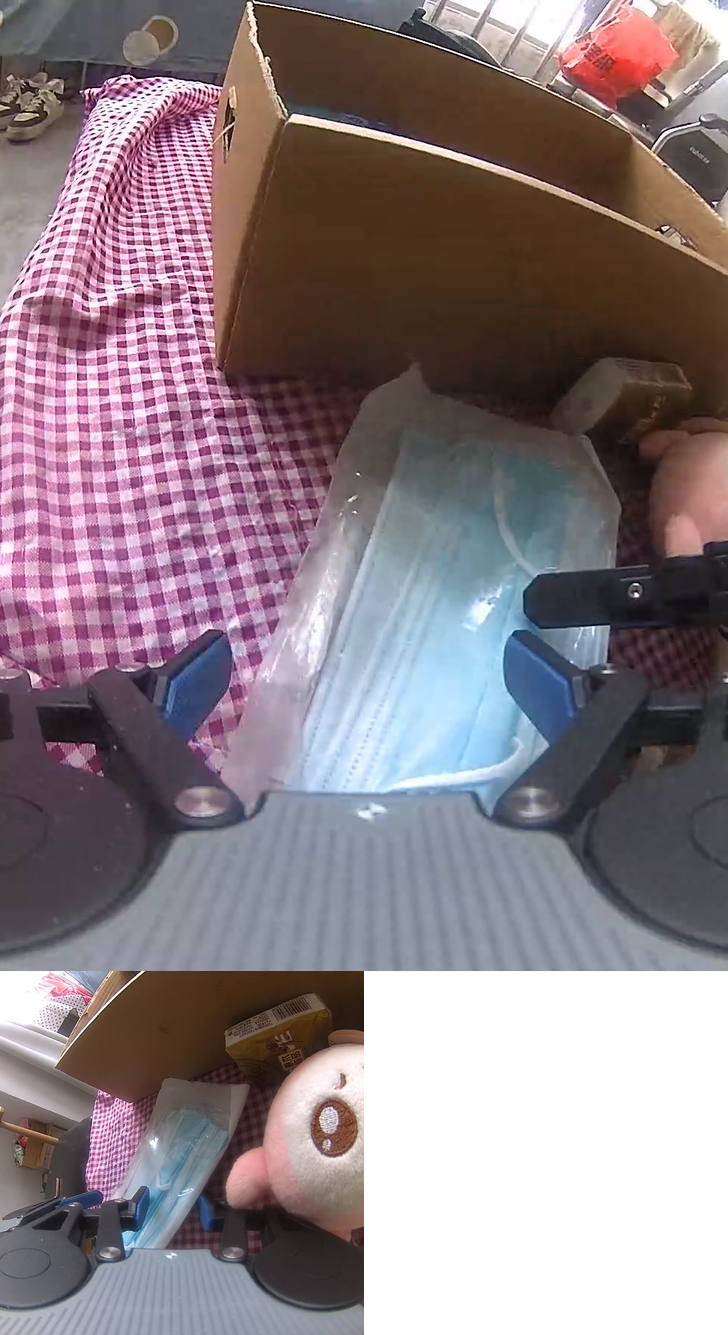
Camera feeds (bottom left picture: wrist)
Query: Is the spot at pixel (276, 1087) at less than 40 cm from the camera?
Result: Yes.
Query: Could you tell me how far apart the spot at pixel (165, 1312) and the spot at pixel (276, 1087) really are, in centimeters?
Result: Roughly 16.3 cm in a straight line.
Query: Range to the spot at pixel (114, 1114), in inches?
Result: I'd estimate 11.5 in.
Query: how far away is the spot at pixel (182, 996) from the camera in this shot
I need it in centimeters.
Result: Estimated at 12.0 cm.
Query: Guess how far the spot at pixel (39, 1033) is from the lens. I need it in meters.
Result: Around 0.872 m.
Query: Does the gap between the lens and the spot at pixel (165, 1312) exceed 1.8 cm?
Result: Yes.
